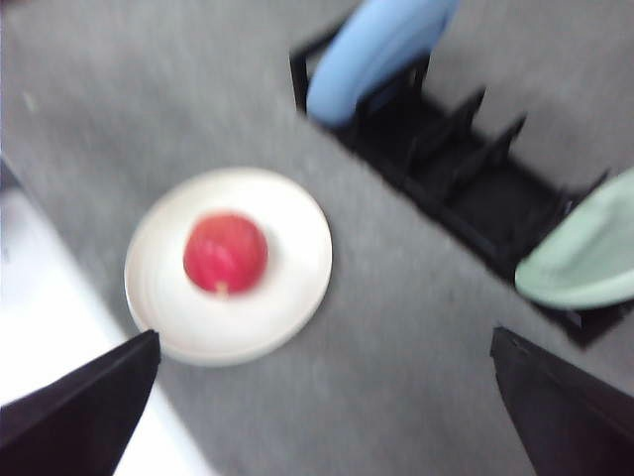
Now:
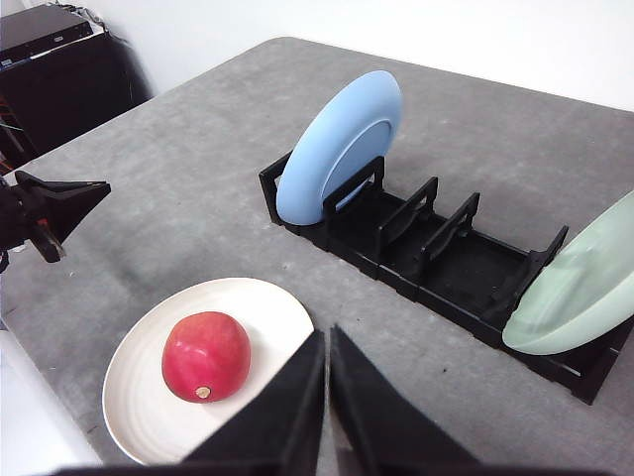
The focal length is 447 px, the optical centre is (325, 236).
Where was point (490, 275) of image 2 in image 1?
[517, 205]
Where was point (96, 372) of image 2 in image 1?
[116, 249]
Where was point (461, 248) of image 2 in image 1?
[492, 171]
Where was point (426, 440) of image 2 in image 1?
on the gripper
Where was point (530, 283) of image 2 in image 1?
[556, 224]
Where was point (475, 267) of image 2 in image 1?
[503, 194]
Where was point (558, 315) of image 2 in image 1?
[575, 262]
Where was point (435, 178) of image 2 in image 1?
[481, 91]
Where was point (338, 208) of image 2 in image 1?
[371, 110]
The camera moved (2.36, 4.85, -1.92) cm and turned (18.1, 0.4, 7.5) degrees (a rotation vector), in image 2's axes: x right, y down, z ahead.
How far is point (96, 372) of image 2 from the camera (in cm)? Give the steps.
Match in image 1: (116, 249)
Lens distortion: small
Without the rotation = (116, 249) rotated by (-18.1, -0.4, -7.5) degrees = (110, 427)
Disparity in y = 427 - 372 = 55 px
Pixels from centre = 427 - 236 = 191 px
Depth = (focal length * move down - pixels from centre * move ahead) / disparity = (447 * 4.85 - 191 * (-1.92)) / 55 = (2167.95 - (-366.72)) / 55 = 2534.67 / 55 = 46.1 cm
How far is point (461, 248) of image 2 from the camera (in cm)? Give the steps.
Match in image 1: (492, 171)
Lens distortion: small
Without the rotation = (492, 171) rotated by (-18.1, -0.4, -7.5) degrees = (487, 292)
Disparity in y = 292 - 248 = 44 px
Pixels from centre = 292 - 236 = 56 px
Depth = (focal length * move down - pixels from centre * move ahead) / disparity = (447 * 4.85 - 56 * (-1.92)) / 44 = (2167.95 - (-107.52)) / 44 = 2275.47 / 44 = 51.7 cm
